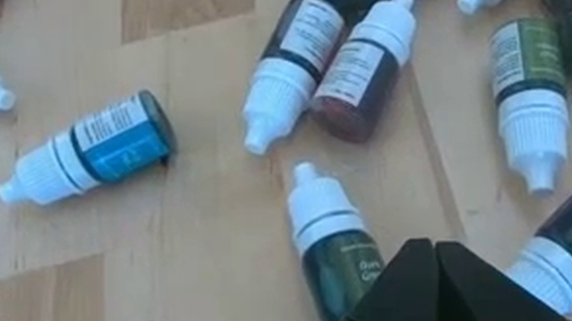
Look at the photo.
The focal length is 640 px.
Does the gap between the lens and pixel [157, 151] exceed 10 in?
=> No.
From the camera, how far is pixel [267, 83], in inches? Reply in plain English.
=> The camera is separated from pixel [267, 83] by 7.0 in.
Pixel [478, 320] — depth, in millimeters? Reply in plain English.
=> The estimated depth of pixel [478, 320] from the camera is 73 mm.
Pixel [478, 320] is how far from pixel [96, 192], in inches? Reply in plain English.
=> Going straight from pixel [96, 192] to pixel [478, 320] covers 5.6 in.
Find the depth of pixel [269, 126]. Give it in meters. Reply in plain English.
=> In camera coordinates, pixel [269, 126] has a depth of 0.178 m.
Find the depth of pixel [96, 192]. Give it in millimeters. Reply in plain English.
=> Relative to the camera, pixel [96, 192] sits at a depth of 192 mm.
